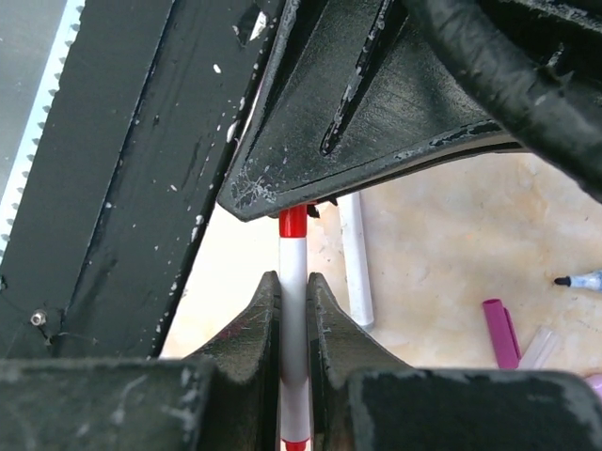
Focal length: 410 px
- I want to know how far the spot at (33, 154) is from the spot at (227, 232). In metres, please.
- about 0.135 metres
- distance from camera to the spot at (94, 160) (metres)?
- about 0.259 metres
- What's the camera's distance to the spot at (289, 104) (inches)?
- about 4.3 inches
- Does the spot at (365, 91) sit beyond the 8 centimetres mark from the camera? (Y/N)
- Y
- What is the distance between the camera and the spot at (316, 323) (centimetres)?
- about 10.0 centimetres
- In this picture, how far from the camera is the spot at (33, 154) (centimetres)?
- about 26.3 centimetres
